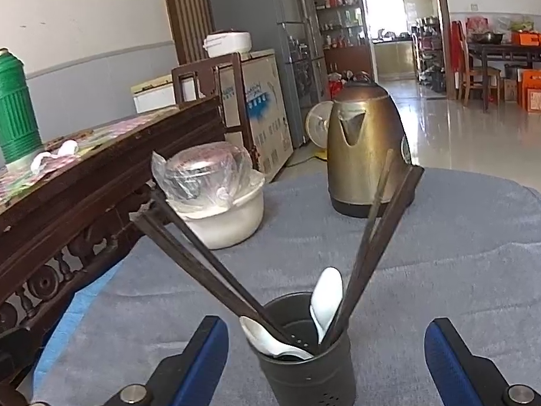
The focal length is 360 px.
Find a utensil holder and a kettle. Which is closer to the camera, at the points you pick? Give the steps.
Utensil holder: at (315, 393), depth ≈ 25.6 cm
Kettle: at (364, 127), depth ≈ 53.5 cm
Compare the depths: 25.6 < 53.5
Answer: utensil holder
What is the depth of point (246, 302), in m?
0.276
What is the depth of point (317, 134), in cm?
258.8
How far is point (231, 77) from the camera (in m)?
1.579
